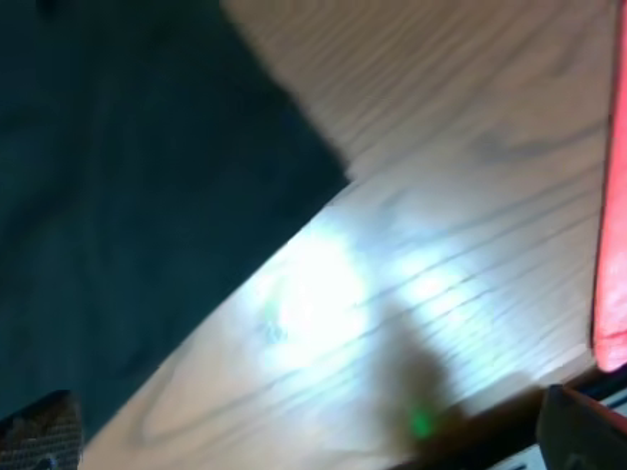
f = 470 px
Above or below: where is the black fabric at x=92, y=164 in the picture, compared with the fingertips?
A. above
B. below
A.
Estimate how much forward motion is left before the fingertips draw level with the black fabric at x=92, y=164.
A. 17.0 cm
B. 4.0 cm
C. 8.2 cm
A.
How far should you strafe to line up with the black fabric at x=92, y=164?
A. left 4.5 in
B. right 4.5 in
A.
